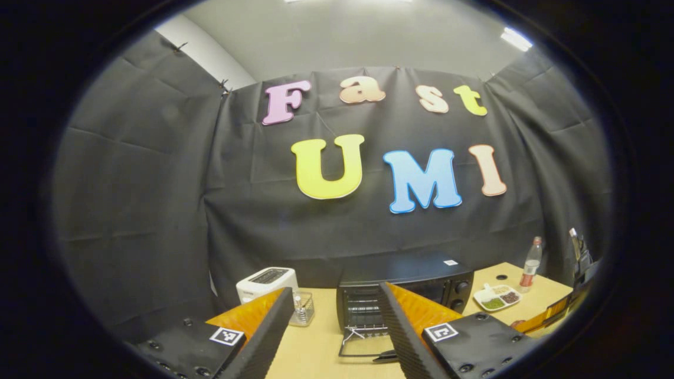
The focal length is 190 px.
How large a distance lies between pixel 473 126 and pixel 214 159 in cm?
146.8

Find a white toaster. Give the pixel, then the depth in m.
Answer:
(266,281), 0.473 m

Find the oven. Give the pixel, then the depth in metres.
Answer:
[406, 280], 0.372 metres

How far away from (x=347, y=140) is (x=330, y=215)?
40.5 cm

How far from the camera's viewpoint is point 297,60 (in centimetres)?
169.3

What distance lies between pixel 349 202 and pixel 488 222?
70.0 cm

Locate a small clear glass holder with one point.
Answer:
(303,307)

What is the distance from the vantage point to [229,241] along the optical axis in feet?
2.596

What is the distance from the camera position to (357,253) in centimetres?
73.8

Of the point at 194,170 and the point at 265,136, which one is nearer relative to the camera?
the point at 194,170

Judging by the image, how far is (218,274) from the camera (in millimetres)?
765

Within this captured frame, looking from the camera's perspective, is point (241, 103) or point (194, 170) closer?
point (194, 170)

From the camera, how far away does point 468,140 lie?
80.9 cm

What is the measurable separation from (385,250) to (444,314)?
2.282 ft

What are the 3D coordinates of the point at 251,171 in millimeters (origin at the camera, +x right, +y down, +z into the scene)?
(-426, -108, 878)

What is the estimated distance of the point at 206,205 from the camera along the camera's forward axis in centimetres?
78.7

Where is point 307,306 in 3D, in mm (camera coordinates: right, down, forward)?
(-88, 405, 469)

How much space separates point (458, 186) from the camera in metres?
0.753

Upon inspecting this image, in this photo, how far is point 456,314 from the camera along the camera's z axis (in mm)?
70

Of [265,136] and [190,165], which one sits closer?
[190,165]
